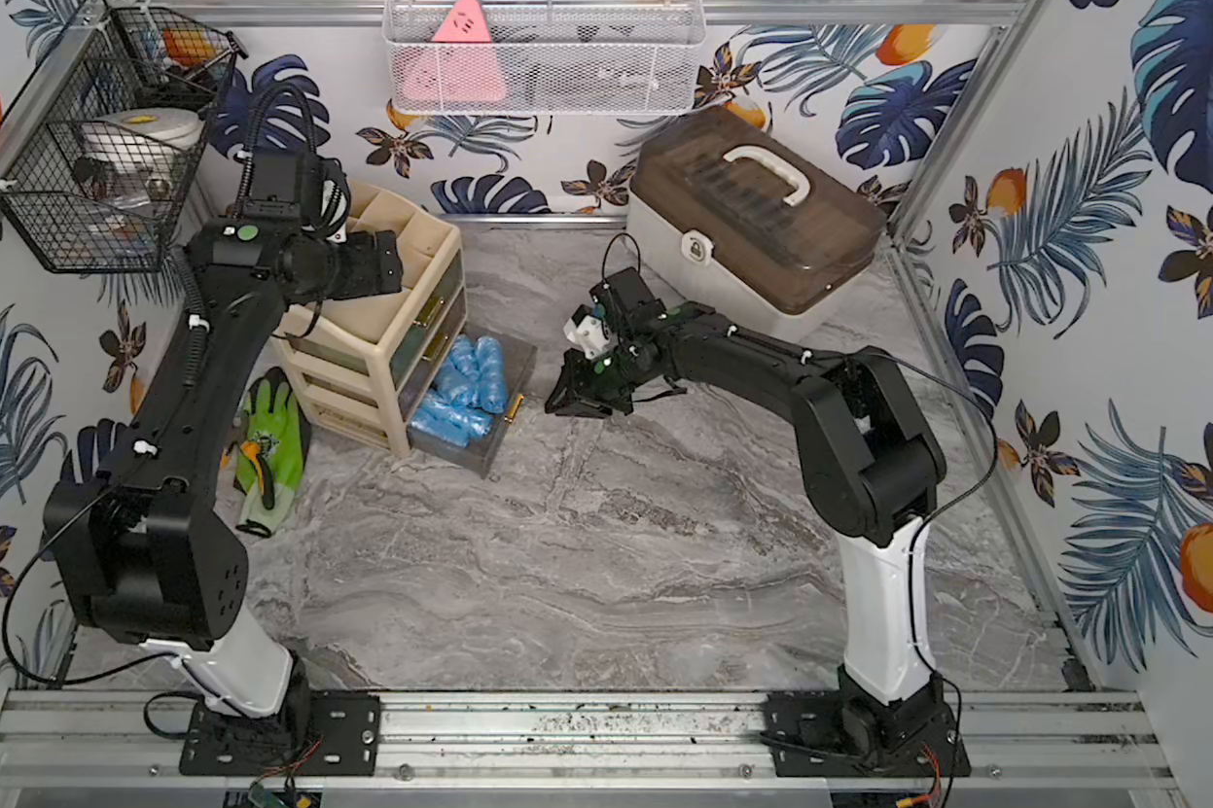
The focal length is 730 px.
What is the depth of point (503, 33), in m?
1.023
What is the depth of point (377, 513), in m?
0.920
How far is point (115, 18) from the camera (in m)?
0.937
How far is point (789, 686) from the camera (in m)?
0.797
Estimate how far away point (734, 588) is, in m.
0.865
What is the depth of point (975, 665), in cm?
80.7
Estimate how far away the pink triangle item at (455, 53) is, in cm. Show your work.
Edge pixels: (455, 4), (455, 102)
Real size ≈ 11.9 cm
Size in pixels = 102 − 4 = 98 px
Distance from the camera = focal length × real size / size in pixels = 730 × 11.9 / 98 = 88.6 cm
